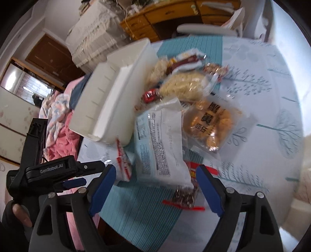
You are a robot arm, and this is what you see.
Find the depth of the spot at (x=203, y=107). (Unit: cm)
18.4 centimeters
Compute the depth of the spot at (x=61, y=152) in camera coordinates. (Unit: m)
0.770 meters
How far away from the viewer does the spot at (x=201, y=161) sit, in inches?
7.9 inches
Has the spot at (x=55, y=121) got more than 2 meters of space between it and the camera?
no
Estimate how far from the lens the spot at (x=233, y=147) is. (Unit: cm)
17.9 centimeters
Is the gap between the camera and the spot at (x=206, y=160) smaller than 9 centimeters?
no
